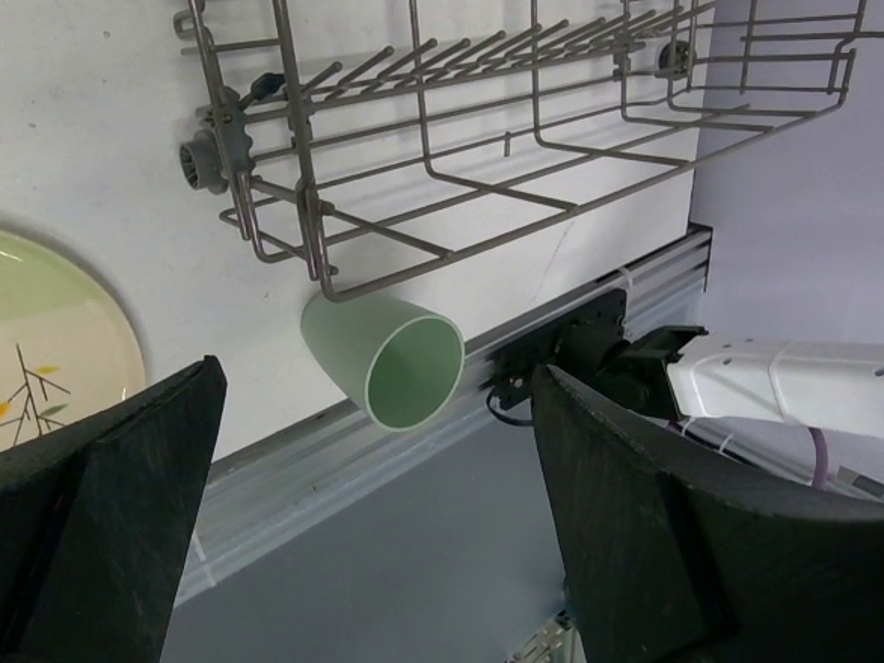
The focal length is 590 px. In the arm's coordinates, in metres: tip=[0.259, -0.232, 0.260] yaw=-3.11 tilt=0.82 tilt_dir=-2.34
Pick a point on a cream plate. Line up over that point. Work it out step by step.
Cream plate: pixel (27, 349)
Where the gripper would land: (124, 215)
Error right in the image: about -0.060 m
Error up in the image: about -0.066 m
Image right, in the arm's axes = (cos(yaw), sin(yaw)) = (cos(-3.11), sin(-3.11)) = (-1.000, -0.032)
Image up, in the arm's axes = (-sin(yaw), cos(yaw)) = (0.032, -1.000)
Move = error right * image right + error up * image up = -0.060 * (-1.000, -0.032) + (-0.066) * (0.032, -1.000) = (0.058, 0.068) m
Target = tip + move = (0.259, -0.232) + (0.058, 0.068) = (0.317, -0.164) m
Length of the move = sqrt(0.058^2 + 0.068^2) = 0.089 m
Lined up before moving (within 0.02 m)? 0.089 >= 0.02, so no
